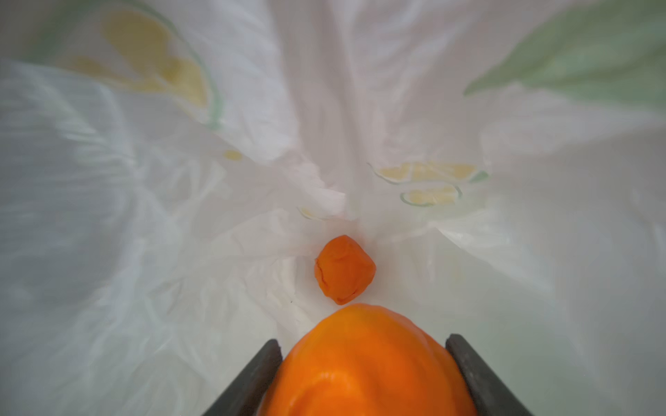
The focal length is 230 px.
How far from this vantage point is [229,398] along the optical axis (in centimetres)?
6.3

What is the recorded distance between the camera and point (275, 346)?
90 millimetres

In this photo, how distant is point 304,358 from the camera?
7.7 cm

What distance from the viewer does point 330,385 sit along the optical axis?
0.070 metres

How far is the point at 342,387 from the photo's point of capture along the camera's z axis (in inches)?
2.70

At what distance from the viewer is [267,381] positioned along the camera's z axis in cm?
7.8

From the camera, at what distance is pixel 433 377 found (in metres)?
0.070

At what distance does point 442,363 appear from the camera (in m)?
0.076
